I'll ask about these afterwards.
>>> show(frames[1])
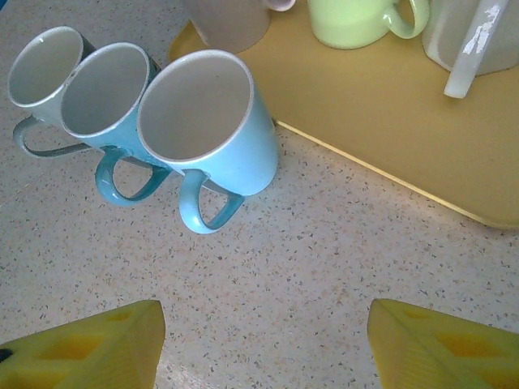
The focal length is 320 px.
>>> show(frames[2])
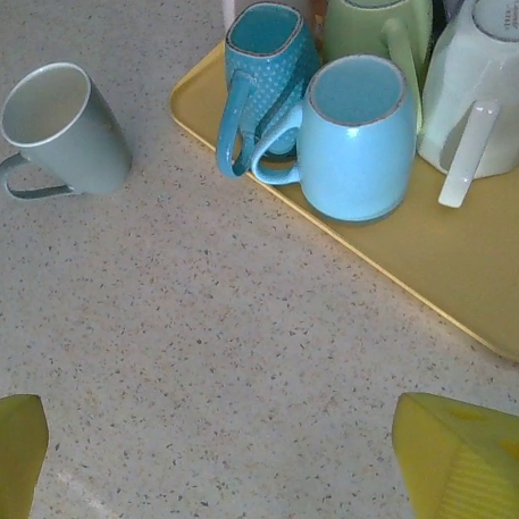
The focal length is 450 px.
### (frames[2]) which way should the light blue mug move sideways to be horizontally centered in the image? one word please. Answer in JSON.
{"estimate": "left"}

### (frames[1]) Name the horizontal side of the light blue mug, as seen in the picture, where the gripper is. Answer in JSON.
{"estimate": "right"}

